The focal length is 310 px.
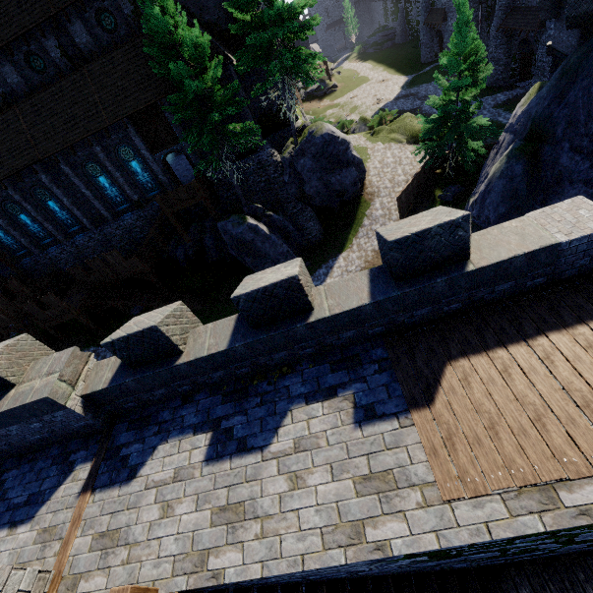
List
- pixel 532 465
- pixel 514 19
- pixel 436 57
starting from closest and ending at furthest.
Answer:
pixel 532 465
pixel 514 19
pixel 436 57

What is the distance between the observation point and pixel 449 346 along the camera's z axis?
228 inches

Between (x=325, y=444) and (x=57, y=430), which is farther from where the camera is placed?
(x=57, y=430)

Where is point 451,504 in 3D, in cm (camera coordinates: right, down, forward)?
(212, 283, 424)

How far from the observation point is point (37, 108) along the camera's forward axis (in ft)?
72.4

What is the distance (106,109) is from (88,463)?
2334cm

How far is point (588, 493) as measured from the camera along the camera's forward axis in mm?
3855

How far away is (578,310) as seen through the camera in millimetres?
5409

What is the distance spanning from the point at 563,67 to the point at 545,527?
20332mm

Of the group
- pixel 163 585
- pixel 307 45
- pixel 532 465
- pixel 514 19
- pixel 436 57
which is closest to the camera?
pixel 532 465

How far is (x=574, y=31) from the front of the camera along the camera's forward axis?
15130 millimetres

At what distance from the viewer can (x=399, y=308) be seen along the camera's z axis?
19.7ft

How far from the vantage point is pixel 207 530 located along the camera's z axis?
5114 mm

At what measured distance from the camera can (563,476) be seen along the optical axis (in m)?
4.01

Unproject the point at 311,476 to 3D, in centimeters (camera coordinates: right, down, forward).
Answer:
(24, 297, 513)

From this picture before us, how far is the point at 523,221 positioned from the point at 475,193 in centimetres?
1818

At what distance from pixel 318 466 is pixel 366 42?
91.2 meters

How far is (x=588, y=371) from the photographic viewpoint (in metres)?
4.73

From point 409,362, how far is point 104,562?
6.43 m

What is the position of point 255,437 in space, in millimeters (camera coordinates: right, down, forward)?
(-790, 2701, 5975)

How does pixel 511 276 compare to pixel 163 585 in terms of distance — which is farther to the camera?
pixel 511 276

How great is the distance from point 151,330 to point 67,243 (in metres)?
27.9

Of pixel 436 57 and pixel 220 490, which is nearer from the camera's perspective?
pixel 220 490
